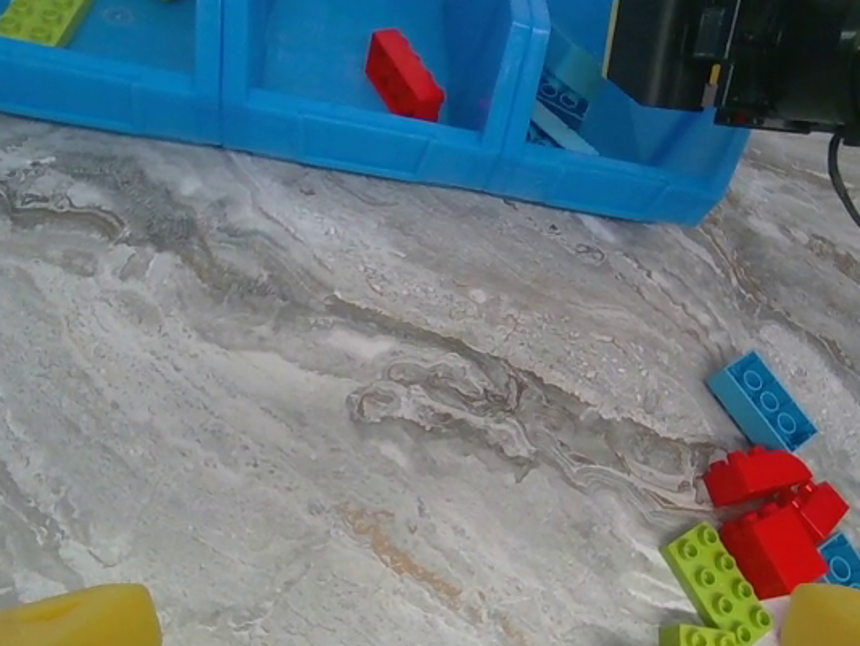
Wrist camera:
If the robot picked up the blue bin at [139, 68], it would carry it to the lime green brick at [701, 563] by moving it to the right in the frame.
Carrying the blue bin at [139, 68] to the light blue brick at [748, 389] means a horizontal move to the right in the frame.
